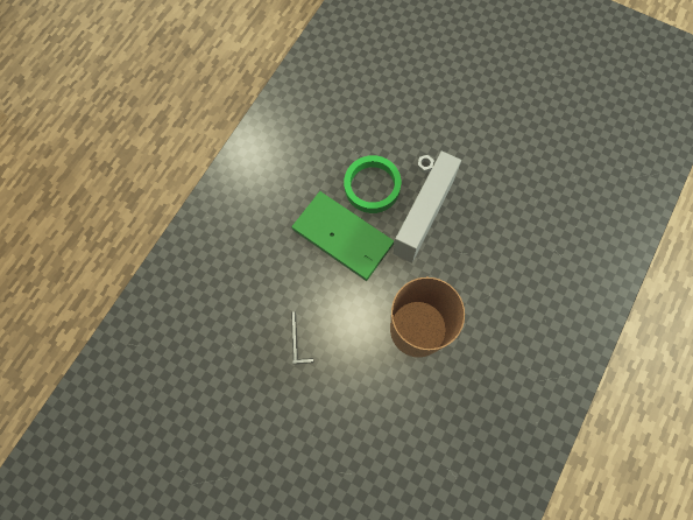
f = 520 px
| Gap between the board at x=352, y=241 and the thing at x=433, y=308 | 7 cm |
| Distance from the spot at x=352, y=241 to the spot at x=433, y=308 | 17 cm |
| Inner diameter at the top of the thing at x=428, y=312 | 9 cm |
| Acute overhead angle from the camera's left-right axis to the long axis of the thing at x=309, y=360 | 86° |
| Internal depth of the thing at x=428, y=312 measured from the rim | 15 cm |
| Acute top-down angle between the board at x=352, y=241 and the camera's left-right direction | 36° |
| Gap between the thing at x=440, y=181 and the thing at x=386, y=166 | 4 cm |
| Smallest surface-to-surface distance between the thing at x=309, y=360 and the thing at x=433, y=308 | 13 cm |
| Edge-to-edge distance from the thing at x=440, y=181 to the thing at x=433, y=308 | 6 cm |
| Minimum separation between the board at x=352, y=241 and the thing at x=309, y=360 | 11 cm |
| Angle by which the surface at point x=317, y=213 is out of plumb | 90° |
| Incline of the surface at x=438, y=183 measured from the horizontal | 0° |
